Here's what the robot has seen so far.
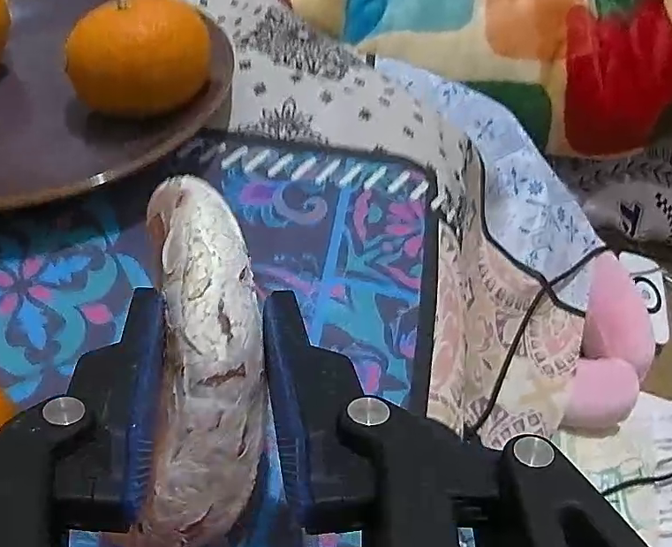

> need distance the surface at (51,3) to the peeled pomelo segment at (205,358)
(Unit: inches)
10.9 inches
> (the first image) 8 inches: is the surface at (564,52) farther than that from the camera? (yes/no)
yes
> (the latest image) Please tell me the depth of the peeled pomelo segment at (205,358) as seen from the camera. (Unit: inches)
3.9 inches
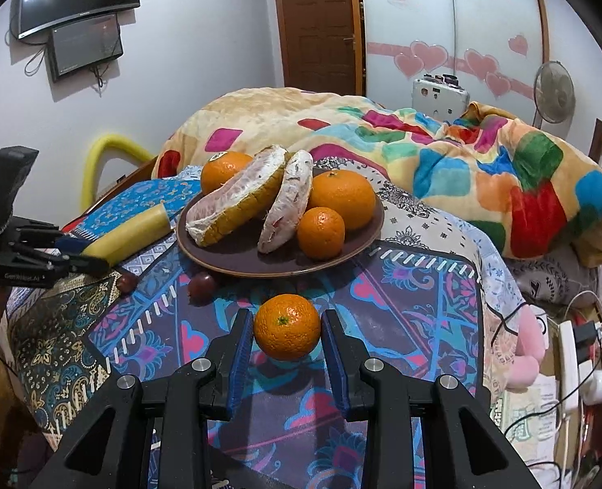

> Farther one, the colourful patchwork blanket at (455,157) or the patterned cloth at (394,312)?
the colourful patchwork blanket
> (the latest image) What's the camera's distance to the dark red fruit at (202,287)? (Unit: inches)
6.5 inches
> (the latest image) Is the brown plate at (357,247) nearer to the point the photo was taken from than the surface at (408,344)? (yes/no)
no
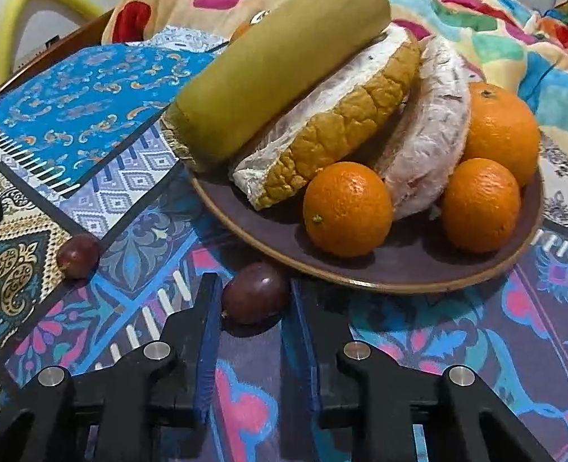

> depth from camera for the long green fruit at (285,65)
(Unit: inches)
4.9 inches
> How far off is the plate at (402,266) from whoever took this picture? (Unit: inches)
4.9 inches
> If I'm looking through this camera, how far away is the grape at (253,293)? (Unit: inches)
4.5 inches
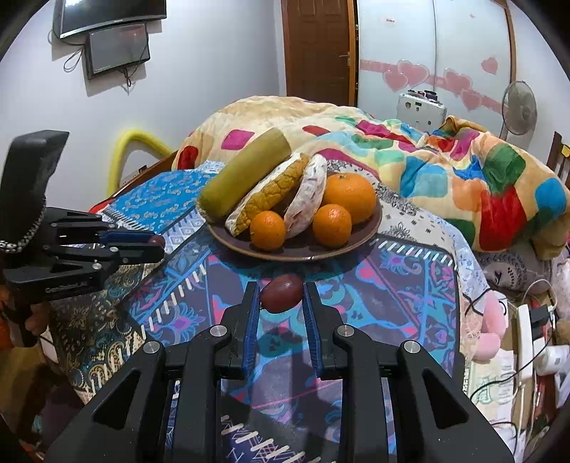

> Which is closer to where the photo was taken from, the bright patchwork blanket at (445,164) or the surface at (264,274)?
the surface at (264,274)
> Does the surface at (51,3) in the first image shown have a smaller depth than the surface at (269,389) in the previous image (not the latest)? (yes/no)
no
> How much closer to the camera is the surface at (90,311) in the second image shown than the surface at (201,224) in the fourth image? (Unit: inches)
3.5 inches
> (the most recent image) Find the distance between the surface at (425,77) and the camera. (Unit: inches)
44.6 inches
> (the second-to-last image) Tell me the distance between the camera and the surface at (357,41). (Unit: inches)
4.9 inches
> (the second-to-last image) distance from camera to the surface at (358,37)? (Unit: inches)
4.9 inches
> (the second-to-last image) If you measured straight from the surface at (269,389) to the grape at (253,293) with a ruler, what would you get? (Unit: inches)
1.4 inches
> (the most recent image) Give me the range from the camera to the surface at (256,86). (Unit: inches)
75.8 inches
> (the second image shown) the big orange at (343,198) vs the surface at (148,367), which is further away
the big orange at (343,198)
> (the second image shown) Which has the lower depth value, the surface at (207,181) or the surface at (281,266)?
the surface at (281,266)
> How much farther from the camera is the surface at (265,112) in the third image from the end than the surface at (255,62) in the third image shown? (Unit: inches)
21.3 inches
